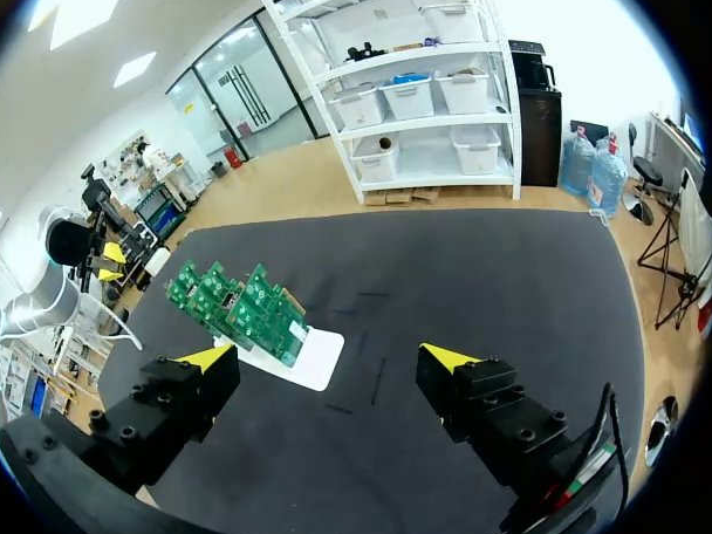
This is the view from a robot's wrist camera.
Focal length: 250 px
**Judging by depth only, is the point at (406, 342) nearer to the viewer than the point at (340, 176)?**
Yes.

**From this vantage point, how far off is the point at (422, 279) (inches)? Roughly is fine.**
13 in.

**Give the 3D distance separating the point at (533, 322) and the point at (453, 294). Answer in inches. Roughly is fine.**
4 in.

**Quick one: depth of the point at (533, 322) (inches)? Roughly is fine.**
9 in.

**Which lies at a shorter distance from the camera: the point at (453, 294) or the point at (432, 74)?**
The point at (453, 294).

